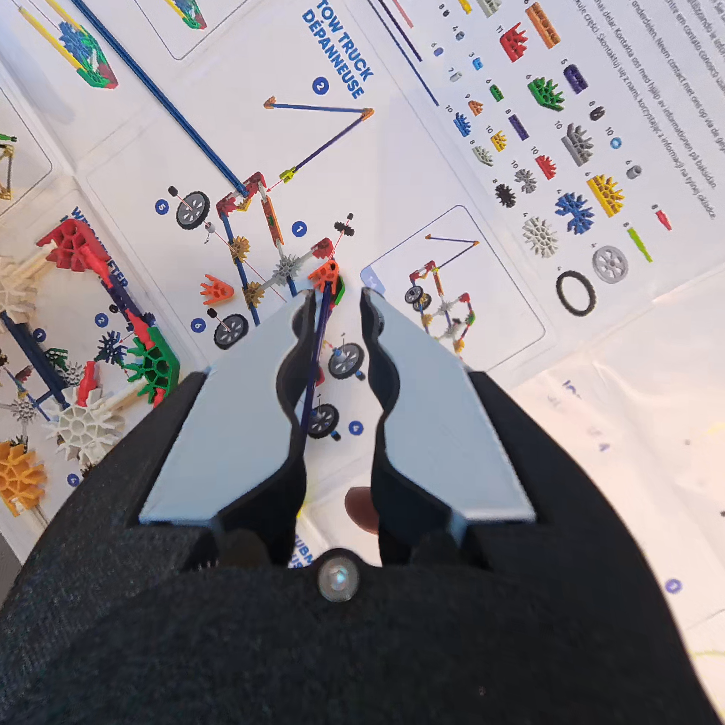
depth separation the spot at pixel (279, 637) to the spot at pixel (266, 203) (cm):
11.1
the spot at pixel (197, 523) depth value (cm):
6.3
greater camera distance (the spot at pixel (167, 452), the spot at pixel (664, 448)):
spot at pixel (664, 448)
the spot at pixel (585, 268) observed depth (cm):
15.7
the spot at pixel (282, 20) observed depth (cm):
14.5
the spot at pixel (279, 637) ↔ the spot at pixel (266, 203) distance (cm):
15.6
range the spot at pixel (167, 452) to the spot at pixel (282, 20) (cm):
17.6
